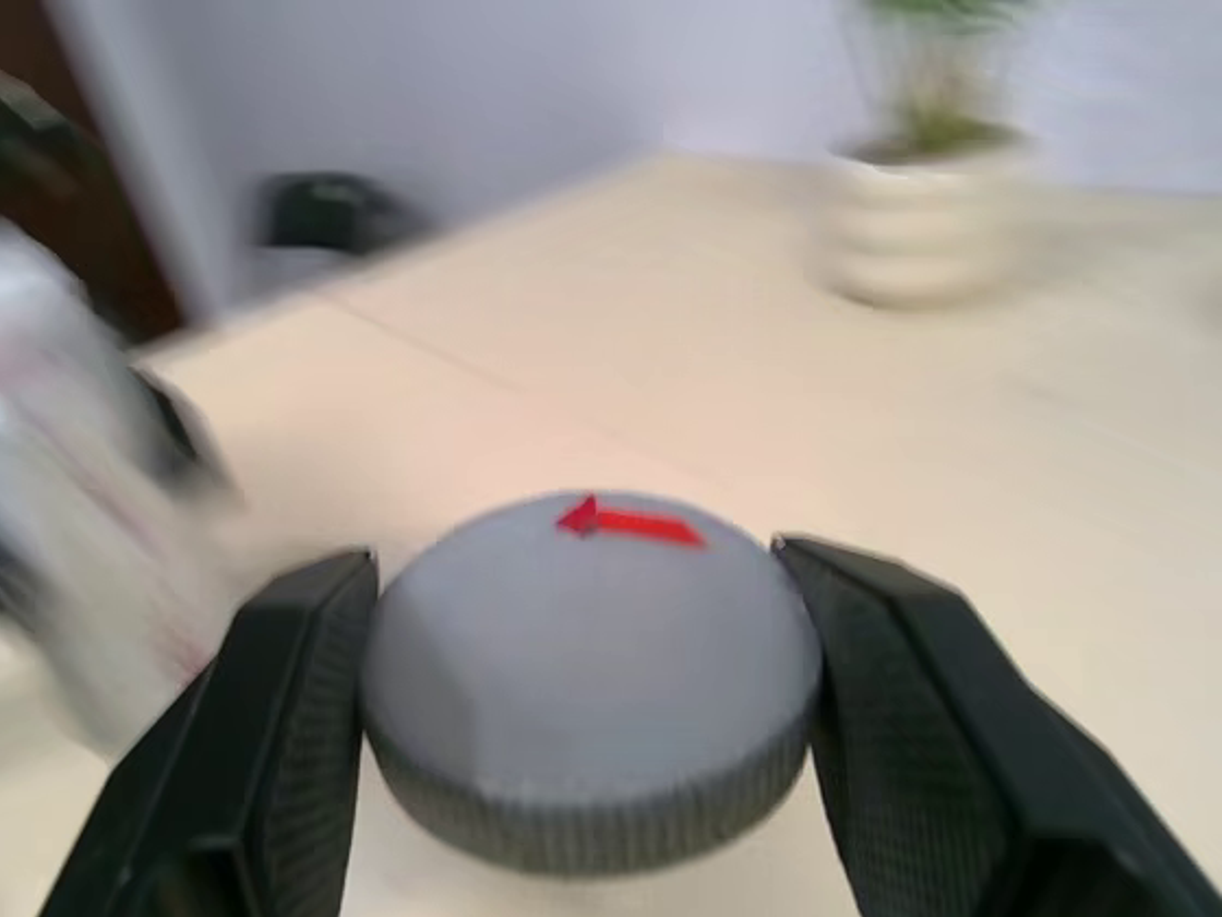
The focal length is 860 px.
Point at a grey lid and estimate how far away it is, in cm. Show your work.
Location: (588, 669)
Endpoints: (361, 684), (819, 684)
Span in the image = 819 - 361 = 458 px
Real span ≈ 4.5 cm
Depth = focal length × real span / span in the image = 860 × 4.5 / 458 = 8.4 cm
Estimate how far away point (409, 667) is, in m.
0.087
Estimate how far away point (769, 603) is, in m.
0.090
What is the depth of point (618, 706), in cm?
8.0
